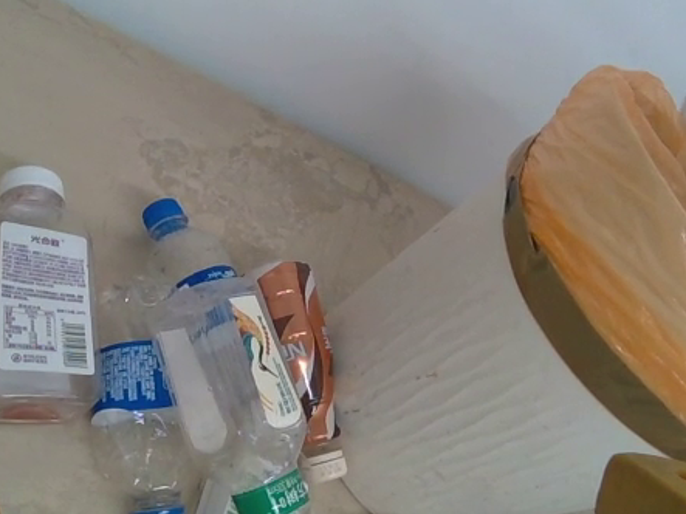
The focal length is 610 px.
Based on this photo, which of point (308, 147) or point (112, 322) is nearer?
point (112, 322)

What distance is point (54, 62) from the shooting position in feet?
1.61

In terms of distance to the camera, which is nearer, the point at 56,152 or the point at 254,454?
the point at 254,454

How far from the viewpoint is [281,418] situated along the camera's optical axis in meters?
0.33

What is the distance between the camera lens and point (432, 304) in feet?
1.35

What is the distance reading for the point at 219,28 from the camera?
616 millimetres

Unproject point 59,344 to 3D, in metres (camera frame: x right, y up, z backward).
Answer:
(-0.157, -0.048, -0.320)

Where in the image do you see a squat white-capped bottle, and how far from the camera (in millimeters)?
[33, 293], 325 millimeters

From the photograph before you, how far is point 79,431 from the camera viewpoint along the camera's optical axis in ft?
1.13

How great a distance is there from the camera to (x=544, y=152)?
0.38 m

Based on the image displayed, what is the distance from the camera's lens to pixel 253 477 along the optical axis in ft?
1.04

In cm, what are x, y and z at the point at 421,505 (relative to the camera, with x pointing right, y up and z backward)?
(5.7, -18.0, -44.0)

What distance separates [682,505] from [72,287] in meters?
0.34

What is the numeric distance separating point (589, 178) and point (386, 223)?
40.0 centimetres

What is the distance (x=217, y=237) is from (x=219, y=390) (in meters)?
0.22

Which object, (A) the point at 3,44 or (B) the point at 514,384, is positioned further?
(A) the point at 3,44

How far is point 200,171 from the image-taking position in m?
0.55

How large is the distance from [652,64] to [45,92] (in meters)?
0.67
